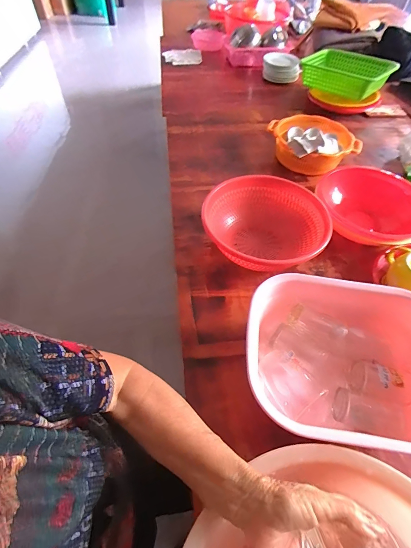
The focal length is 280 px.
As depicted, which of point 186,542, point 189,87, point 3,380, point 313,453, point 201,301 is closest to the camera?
point 3,380

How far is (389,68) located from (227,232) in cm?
95.8

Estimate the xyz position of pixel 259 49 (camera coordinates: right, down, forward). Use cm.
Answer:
(24.5, -102.4, 129.6)

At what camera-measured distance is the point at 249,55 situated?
131.6cm

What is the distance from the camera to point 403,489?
1.009 feet

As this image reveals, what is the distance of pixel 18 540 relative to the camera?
20.2cm

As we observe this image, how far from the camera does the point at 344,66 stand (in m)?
1.115

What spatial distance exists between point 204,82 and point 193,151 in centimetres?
57.9

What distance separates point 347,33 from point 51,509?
5.795 feet

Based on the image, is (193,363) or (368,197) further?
(368,197)

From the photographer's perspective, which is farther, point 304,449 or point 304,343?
point 304,343

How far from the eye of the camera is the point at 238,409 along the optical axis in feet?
1.512

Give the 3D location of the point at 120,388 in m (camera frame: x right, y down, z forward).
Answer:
(-0.096, 0.129, 0.319)

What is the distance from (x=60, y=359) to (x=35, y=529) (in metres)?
0.125

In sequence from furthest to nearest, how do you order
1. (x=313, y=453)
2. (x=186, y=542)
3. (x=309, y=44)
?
1. (x=309, y=44)
2. (x=313, y=453)
3. (x=186, y=542)

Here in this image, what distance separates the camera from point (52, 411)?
0.813ft

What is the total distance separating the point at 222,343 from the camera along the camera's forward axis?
51.5 cm

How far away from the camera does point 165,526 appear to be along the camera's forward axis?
476mm

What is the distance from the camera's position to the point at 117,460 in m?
0.418

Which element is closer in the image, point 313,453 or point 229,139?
point 313,453

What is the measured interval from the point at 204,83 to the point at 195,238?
0.936 meters

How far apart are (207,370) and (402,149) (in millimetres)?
915

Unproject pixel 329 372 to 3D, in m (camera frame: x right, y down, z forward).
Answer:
(0.205, 0.163, 0.471)
